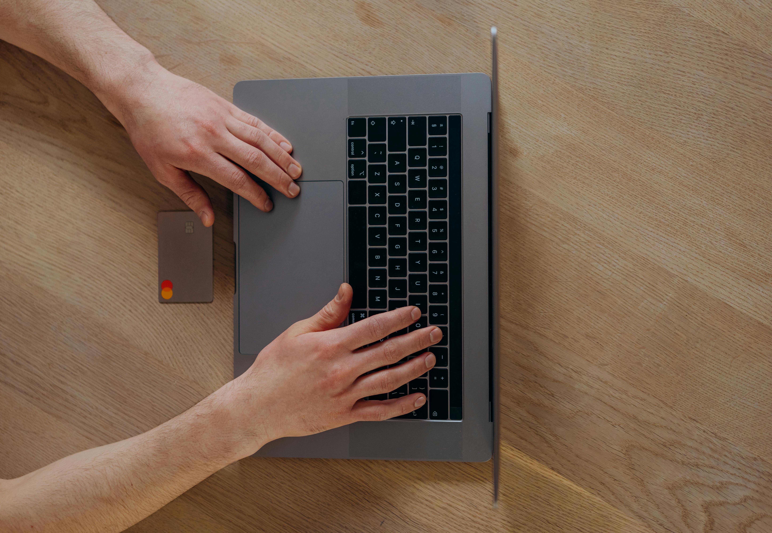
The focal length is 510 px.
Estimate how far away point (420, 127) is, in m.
0.46
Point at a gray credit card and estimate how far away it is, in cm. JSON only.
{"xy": [184, 258], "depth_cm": 49.2}
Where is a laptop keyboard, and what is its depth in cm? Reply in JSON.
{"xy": [409, 240], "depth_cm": 45.3}
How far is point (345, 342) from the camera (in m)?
0.43
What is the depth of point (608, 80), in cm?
47.1
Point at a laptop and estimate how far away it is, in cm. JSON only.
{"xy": [378, 246], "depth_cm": 45.7}
